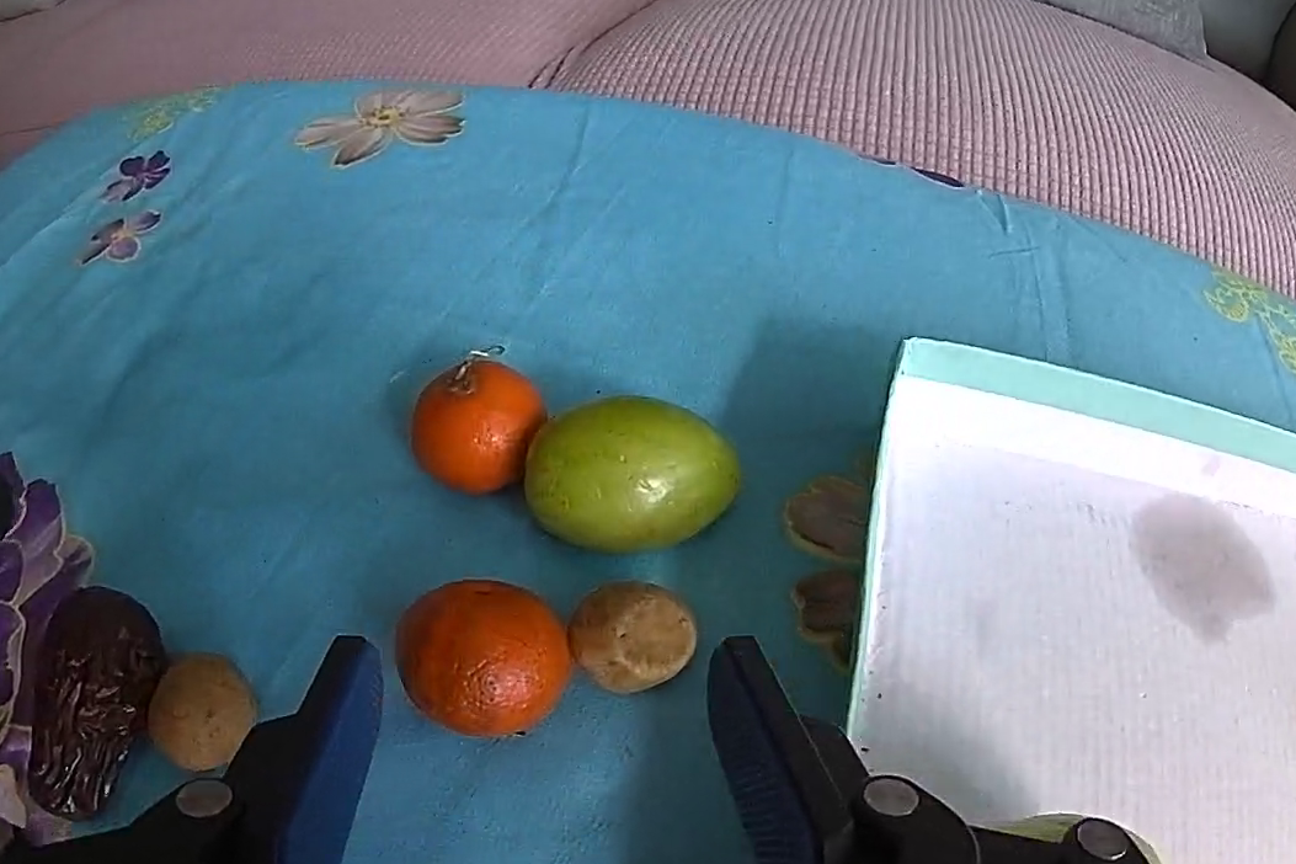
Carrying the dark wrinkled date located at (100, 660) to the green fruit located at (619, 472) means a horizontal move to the right in the frame.
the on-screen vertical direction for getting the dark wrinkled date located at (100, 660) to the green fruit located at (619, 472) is up
